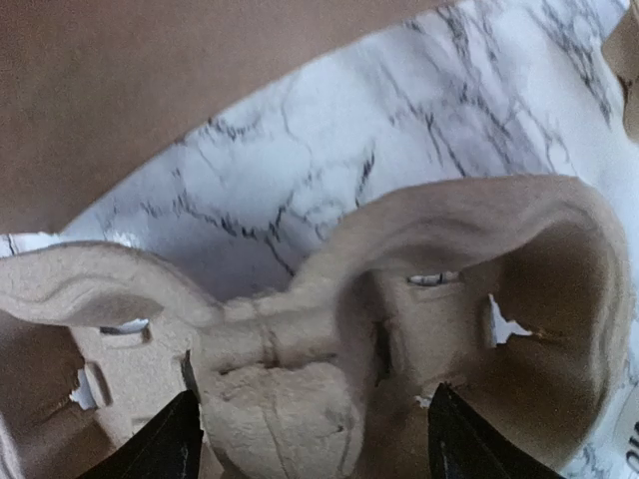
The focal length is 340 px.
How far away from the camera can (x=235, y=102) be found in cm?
11.0

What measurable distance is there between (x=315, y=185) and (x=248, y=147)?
0.03 meters

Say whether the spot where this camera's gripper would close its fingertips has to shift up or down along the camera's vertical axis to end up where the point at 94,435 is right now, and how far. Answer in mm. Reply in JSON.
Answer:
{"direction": "down", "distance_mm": 26}

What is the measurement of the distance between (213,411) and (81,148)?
0.07 meters

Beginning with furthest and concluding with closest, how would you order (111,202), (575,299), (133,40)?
(111,202)
(575,299)
(133,40)

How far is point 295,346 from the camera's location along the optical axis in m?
0.07

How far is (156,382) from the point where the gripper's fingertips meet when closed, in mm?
57

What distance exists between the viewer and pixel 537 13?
0.395 ft

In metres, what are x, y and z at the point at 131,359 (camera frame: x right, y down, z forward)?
(-0.063, 0.043, 0.104)

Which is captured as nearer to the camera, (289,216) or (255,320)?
(255,320)

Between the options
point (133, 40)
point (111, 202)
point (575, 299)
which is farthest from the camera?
point (111, 202)

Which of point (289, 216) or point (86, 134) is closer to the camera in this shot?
point (86, 134)

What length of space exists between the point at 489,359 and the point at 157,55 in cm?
13.8

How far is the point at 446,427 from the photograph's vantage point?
79mm

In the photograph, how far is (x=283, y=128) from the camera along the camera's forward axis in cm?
11.3

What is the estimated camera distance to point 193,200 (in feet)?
0.36

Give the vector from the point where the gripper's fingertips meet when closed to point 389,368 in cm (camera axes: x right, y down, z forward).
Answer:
(2.4, -0.9, 1.1)

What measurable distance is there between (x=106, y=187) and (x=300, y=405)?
95 millimetres

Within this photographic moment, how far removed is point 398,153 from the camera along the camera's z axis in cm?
11.5

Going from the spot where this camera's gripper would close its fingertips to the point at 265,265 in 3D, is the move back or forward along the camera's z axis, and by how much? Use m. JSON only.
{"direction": "forward", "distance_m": 0.019}

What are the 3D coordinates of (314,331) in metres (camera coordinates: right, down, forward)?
(0.001, 0.019, 0.069)

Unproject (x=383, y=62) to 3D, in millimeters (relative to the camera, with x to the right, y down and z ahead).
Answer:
(27, -65, 115)

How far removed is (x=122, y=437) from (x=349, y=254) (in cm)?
11.7

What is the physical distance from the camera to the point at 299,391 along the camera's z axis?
0.06 m

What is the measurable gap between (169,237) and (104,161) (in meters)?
0.03

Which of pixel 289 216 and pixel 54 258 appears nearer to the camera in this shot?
pixel 54 258

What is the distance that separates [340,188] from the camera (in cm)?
11.4
